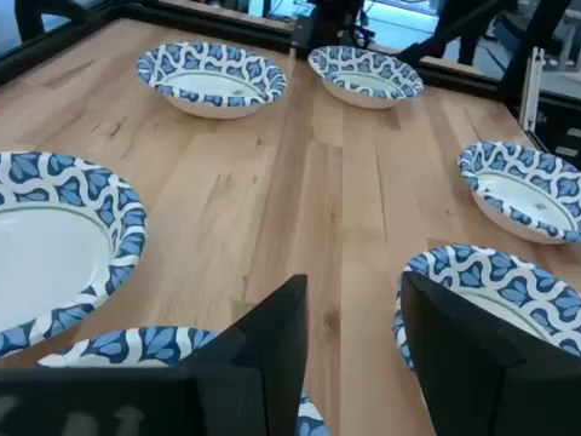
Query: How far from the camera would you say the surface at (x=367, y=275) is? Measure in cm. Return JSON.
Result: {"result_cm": 33.8}
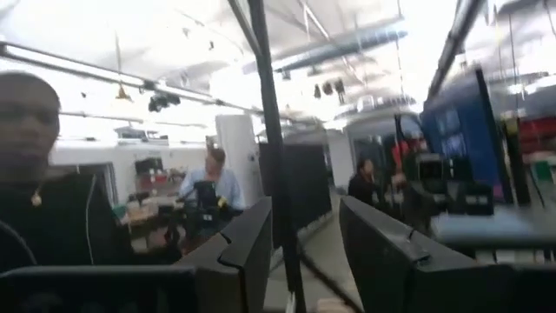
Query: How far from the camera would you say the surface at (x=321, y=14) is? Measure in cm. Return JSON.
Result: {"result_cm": 314.5}
